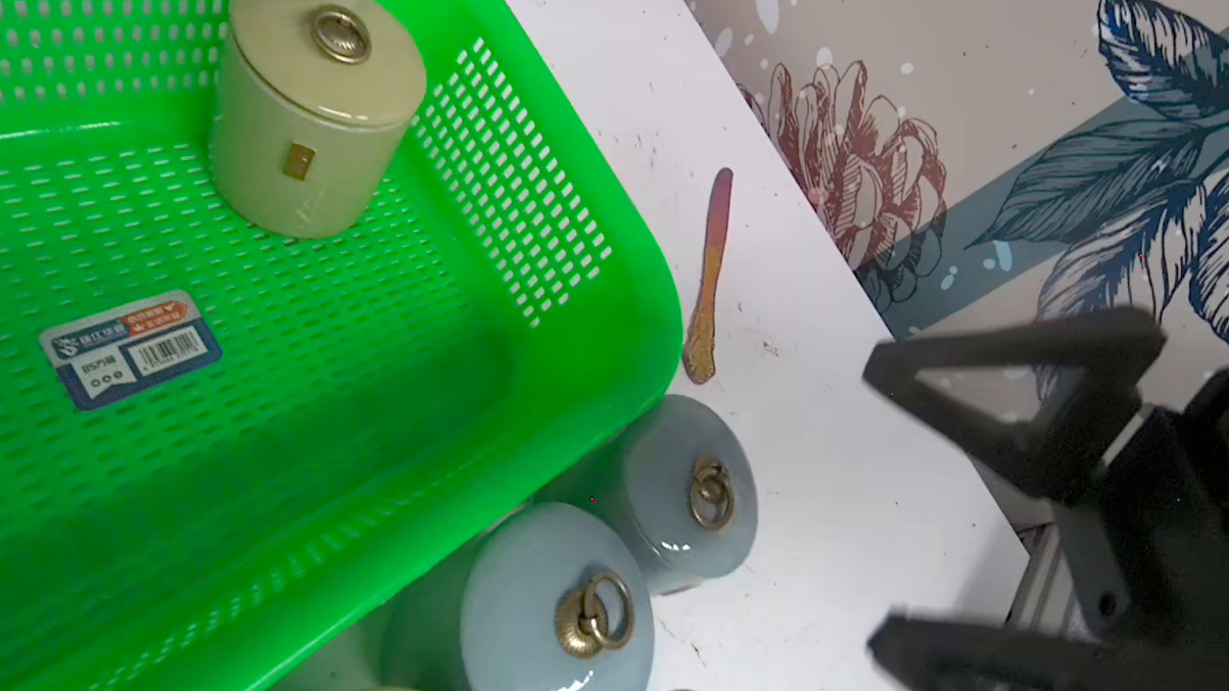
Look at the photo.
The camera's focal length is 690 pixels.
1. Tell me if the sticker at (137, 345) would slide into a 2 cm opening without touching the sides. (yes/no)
No.
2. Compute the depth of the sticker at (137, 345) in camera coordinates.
Roughly 28.2 cm.
